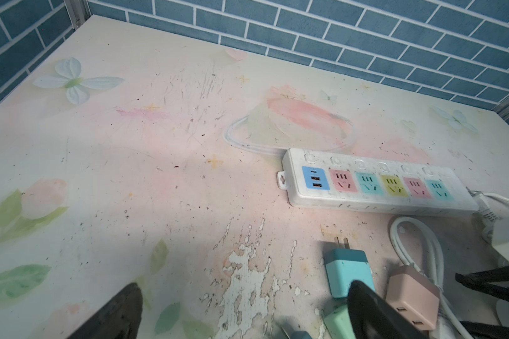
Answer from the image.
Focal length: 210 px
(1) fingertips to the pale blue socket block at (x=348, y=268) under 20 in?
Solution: yes
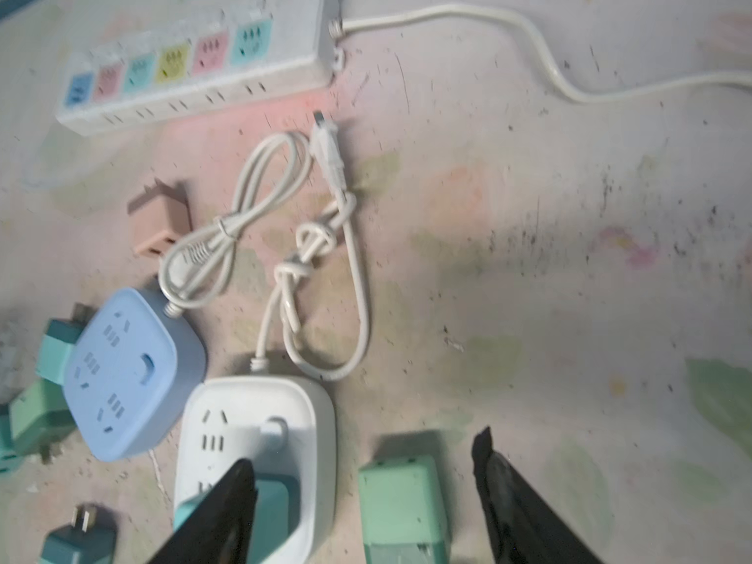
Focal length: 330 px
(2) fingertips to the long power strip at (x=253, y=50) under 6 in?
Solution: no
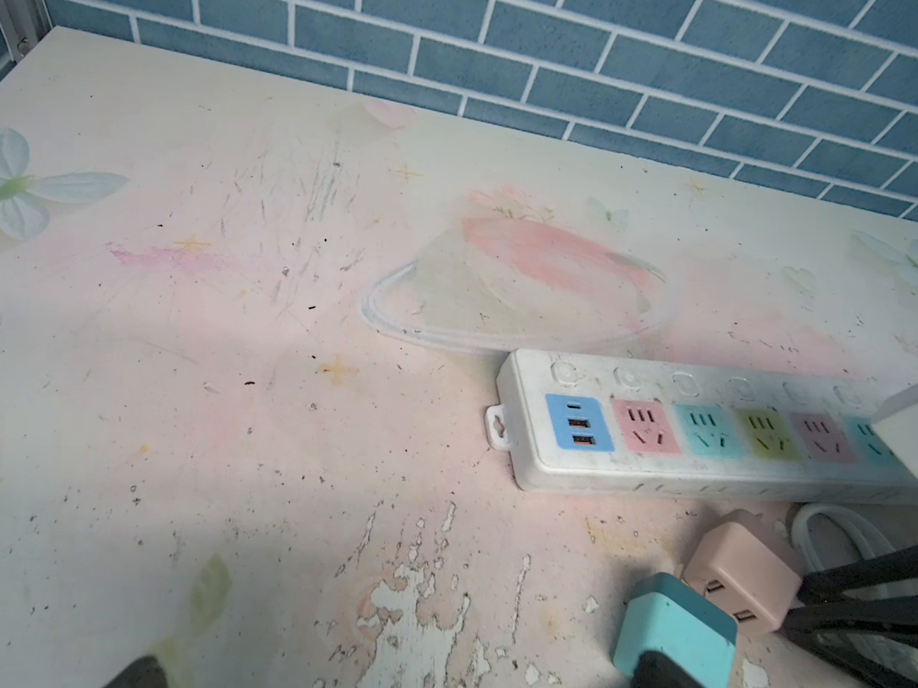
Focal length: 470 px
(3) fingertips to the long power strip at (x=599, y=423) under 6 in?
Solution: no
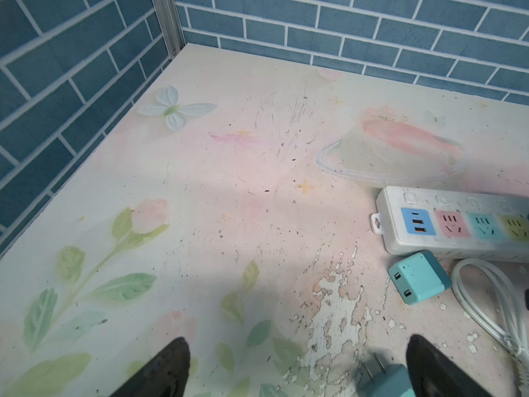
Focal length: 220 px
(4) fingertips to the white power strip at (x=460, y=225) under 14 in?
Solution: yes
